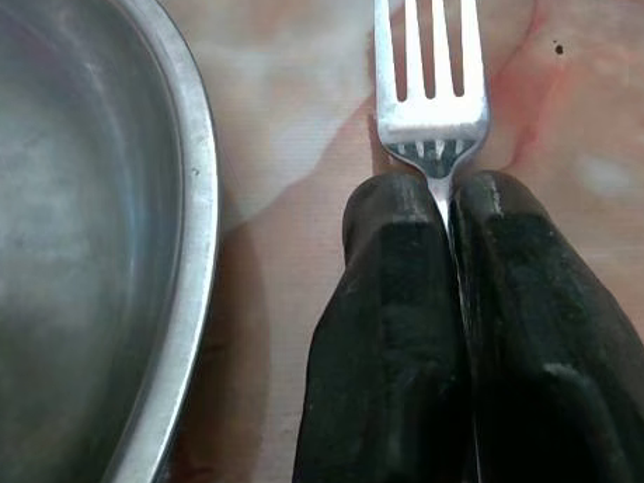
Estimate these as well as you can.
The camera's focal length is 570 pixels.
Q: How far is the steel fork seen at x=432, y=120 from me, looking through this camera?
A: I'd estimate 12.7 cm.
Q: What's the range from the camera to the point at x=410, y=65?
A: Close to 13.9 cm.
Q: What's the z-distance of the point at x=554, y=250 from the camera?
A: 6.9 cm, roughly.
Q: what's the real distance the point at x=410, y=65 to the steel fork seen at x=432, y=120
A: That's roughly 2.1 cm.
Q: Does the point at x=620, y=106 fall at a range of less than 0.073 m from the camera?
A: Nope.
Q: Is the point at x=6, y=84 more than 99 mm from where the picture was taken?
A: Yep.
